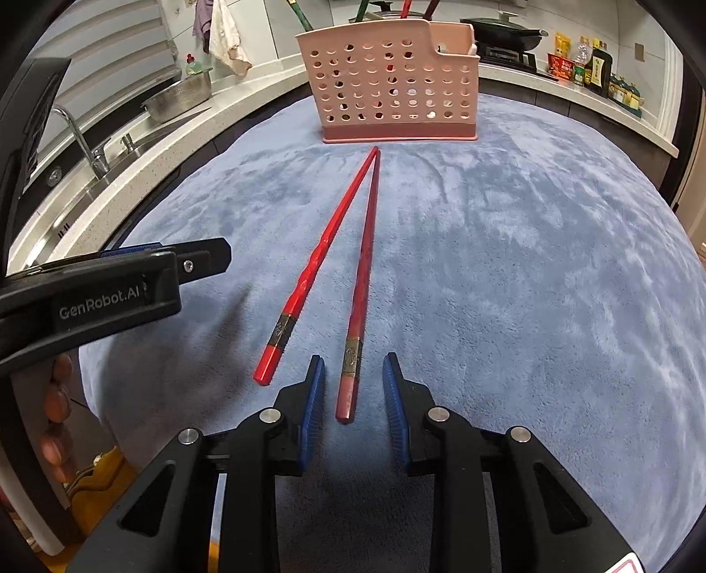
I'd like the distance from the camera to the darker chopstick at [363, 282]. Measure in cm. 15 centimeters
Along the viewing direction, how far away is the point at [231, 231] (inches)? 8 inches
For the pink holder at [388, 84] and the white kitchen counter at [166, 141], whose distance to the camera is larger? the white kitchen counter
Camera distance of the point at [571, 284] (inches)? 5 inches
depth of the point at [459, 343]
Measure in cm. 12 centimeters
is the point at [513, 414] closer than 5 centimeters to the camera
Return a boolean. false
